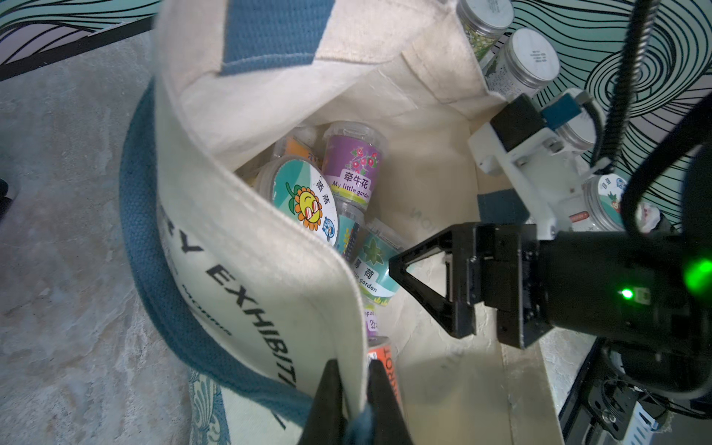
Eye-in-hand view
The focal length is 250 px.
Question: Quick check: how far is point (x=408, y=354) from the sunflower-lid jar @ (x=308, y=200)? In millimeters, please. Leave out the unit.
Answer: 182

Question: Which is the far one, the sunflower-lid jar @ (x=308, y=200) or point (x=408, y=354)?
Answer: point (x=408, y=354)

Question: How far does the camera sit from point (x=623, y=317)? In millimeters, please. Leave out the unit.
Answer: 119

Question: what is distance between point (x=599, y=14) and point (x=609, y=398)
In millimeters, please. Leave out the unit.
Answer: 573

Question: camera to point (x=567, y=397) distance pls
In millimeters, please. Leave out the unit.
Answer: 337

